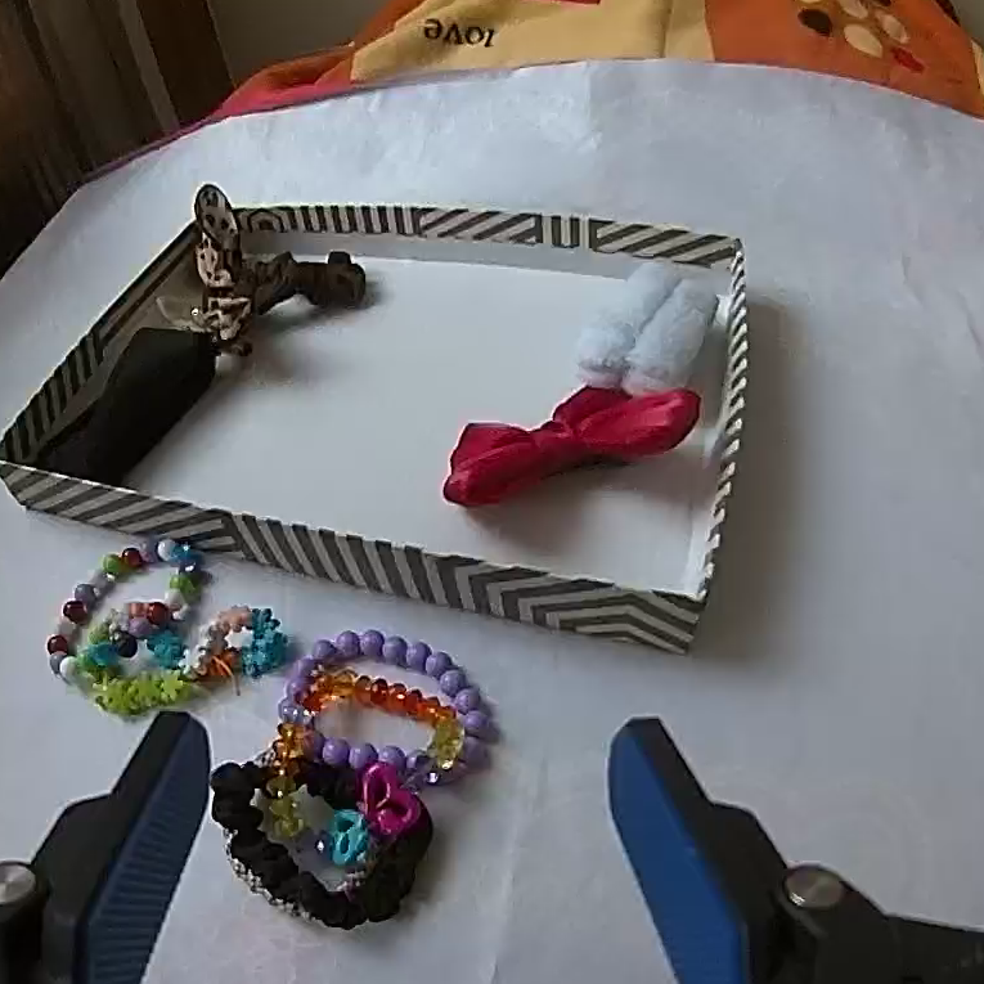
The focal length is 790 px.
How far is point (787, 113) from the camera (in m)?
0.41
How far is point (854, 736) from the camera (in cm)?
23.5
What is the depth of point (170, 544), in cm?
33.2
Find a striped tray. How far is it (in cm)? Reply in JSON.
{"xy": [591, 607], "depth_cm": 26.2}
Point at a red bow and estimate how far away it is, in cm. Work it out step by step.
Location: (498, 462)
Opposite edges: (450, 470), (698, 398)
Span in the image = sqrt((698 - 450)^2 + (470 - 398)^2) = 258 px
Real span: about 10.2 cm
Distance = focal length * real span / span in the image = 790 * 10.2 / 258 = 31.2 cm
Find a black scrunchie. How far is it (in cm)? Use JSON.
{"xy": [383, 885], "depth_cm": 22.5}
